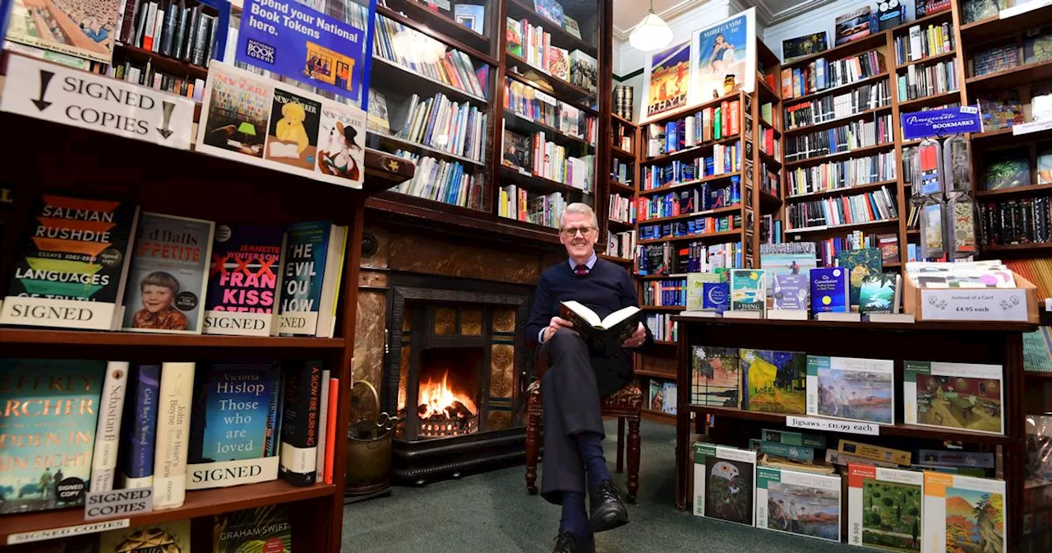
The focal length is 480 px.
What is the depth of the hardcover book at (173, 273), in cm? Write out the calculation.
Edges: (175, 216), (161, 332)
Physical size ≈ 23.1 cm
Size in the image = √((175 − 161)² + (332 − 216)²) = 117 px
Distance from the camera = focal length × physical size ÷ size in the image = 480 × 23.1 ÷ 117 = 94.8 cm
